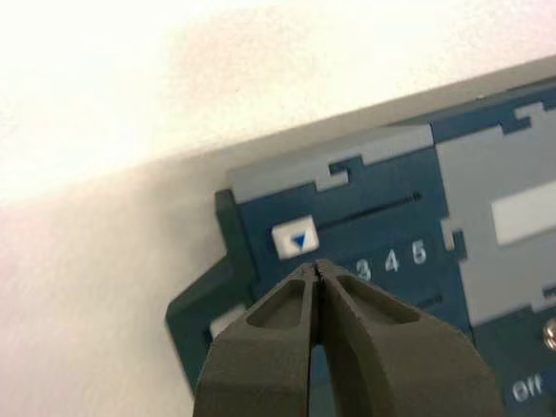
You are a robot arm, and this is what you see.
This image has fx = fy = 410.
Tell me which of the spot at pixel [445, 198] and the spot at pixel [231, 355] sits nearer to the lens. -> Looking at the spot at pixel [445, 198] and the spot at pixel [231, 355], the camera sits closer to the spot at pixel [231, 355].
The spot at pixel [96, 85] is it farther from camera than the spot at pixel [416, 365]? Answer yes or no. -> Yes.
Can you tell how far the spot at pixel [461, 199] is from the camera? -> The depth of the spot at pixel [461, 199] is 0.203 m.
